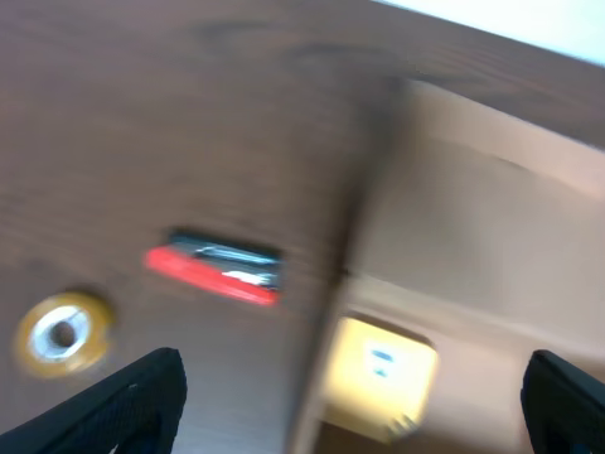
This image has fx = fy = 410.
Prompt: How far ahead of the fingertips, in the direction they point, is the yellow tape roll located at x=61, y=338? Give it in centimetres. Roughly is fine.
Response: around 16 cm

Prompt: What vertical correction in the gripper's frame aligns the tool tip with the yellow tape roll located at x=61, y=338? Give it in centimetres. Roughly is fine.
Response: down by 13 cm

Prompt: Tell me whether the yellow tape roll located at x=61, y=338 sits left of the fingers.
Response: yes

